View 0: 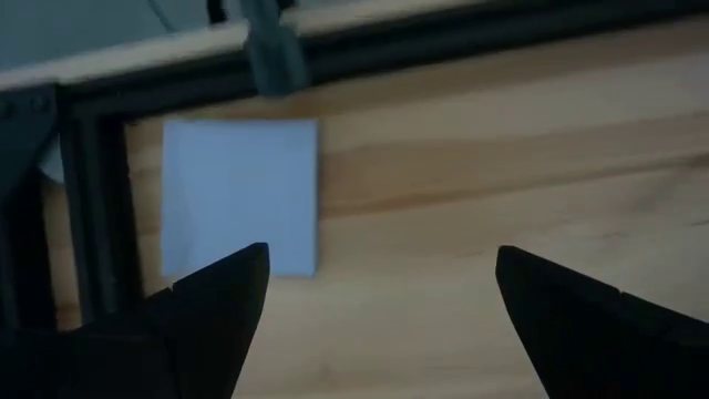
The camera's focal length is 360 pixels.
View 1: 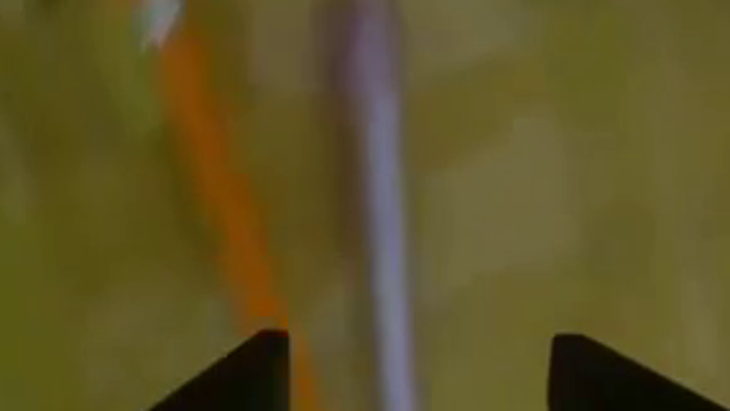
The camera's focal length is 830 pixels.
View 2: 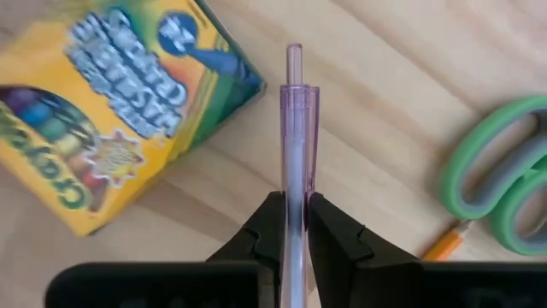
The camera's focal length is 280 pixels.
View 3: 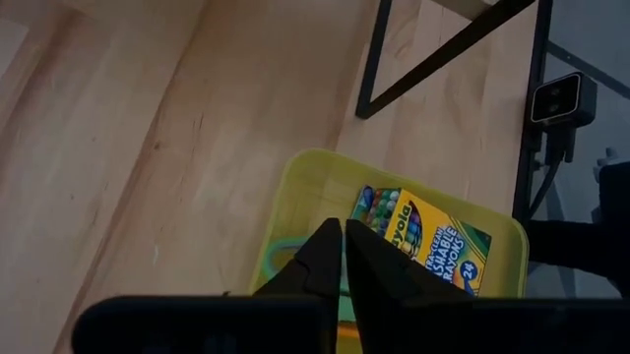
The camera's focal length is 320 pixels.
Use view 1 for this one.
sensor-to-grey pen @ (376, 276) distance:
170 millimetres
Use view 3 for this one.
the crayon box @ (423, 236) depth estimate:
253 millimetres
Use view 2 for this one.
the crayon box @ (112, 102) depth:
108 millimetres
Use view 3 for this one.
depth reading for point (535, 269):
319 millimetres
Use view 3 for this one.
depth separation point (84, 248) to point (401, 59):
103 millimetres
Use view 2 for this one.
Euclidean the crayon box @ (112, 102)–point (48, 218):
79 millimetres
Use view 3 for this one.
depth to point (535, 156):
338 millimetres
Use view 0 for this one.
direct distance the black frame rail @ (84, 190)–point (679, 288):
276 millimetres
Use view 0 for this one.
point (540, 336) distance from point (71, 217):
201 millimetres
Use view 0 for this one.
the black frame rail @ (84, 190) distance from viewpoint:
171 millimetres
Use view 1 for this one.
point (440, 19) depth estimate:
166 millimetres
